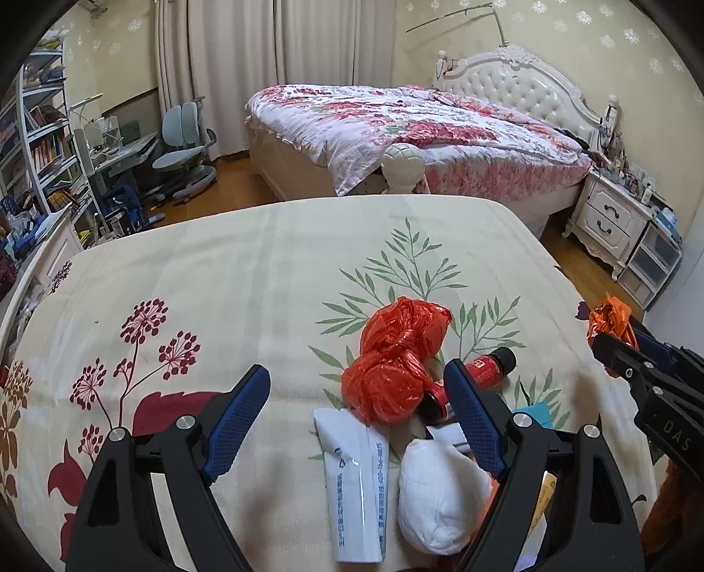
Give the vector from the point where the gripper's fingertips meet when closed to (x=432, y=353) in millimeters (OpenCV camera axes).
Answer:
(44, -3, 14)

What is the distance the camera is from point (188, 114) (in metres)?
1.497

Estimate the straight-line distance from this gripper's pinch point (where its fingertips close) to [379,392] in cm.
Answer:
1.8

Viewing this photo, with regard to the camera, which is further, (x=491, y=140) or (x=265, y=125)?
(x=265, y=125)

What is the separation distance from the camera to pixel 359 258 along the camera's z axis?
24.4 centimetres

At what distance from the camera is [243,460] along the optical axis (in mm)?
125

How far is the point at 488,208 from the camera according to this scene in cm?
33.3

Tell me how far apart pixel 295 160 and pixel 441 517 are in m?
1.073

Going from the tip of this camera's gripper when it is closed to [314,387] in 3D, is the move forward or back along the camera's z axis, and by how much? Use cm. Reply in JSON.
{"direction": "forward", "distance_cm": 2.9}

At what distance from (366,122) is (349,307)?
619mm

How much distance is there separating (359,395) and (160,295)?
0.212 meters

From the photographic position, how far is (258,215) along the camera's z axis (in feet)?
0.987

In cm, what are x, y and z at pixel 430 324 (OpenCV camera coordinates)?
(4.2, 1.5, 14.4)

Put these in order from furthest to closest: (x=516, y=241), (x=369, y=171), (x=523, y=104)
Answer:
(x=523, y=104) > (x=369, y=171) > (x=516, y=241)

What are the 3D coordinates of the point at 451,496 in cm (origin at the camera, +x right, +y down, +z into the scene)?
(4.0, 8.2, 8.2)

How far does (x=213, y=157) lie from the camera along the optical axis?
2.168m

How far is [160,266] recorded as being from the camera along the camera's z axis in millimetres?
242

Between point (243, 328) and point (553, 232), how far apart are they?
2024 millimetres

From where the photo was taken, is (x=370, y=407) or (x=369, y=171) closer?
(x=370, y=407)

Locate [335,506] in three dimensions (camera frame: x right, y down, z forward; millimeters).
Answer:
(-9, 96, 96)

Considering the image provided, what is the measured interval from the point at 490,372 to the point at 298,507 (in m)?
0.134

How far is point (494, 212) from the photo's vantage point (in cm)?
32.6

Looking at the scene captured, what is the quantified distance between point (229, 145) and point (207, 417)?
288.5 cm

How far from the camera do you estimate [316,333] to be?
7.41 inches

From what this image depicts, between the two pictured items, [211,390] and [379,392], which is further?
[211,390]

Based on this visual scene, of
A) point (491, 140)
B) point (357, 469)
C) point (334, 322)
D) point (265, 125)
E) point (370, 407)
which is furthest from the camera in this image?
point (265, 125)

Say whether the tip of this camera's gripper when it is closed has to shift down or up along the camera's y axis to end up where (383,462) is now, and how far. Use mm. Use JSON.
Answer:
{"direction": "down", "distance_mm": 48}
